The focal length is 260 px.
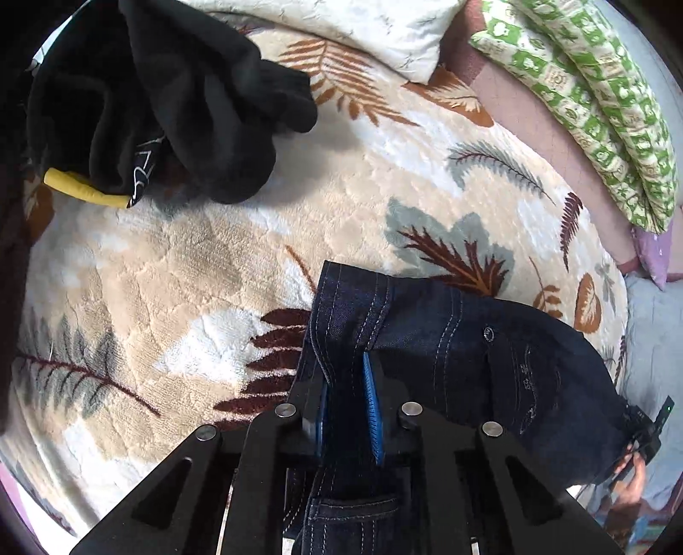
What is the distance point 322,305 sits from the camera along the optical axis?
0.464 feet

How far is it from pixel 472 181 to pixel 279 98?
0.217m

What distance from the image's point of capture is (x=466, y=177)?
0.805ft

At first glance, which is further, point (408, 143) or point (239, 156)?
point (408, 143)

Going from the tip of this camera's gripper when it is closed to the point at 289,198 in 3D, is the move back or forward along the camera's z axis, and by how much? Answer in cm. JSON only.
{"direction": "forward", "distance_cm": 4.0}

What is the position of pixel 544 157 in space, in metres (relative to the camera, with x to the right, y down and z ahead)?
(0.355, -0.234, 0.319)

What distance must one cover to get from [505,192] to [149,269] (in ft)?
1.197

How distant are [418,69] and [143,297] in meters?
0.366

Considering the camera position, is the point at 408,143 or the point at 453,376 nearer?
the point at 453,376

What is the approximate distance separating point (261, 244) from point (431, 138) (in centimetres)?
21.8

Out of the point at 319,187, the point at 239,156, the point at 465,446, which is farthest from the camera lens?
the point at 319,187

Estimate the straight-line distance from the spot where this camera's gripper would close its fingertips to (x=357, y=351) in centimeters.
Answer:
0.8

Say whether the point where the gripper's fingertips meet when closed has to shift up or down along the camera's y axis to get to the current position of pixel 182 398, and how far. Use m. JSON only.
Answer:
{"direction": "down", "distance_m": 0.028}

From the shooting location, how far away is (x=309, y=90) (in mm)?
155

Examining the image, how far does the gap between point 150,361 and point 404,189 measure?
0.228 metres

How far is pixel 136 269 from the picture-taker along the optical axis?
0.405ft

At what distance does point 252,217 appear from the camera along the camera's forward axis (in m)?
0.159

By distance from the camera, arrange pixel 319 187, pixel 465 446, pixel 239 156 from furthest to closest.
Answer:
pixel 319 187
pixel 239 156
pixel 465 446

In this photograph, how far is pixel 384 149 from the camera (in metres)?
0.213

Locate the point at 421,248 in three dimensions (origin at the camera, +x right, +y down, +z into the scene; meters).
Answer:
(0.063, -0.033, 0.203)

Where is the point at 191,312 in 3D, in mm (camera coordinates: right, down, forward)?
(-87, 13, 133)

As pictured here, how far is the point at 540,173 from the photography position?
0.334 metres

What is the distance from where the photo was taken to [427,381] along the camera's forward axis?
13.9 centimetres

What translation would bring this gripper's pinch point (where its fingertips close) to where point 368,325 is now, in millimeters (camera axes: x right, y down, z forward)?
(13, -16, 6)

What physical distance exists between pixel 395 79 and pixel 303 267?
27.9 cm

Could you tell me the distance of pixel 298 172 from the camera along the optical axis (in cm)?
17.8

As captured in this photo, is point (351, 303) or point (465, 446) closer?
point (465, 446)
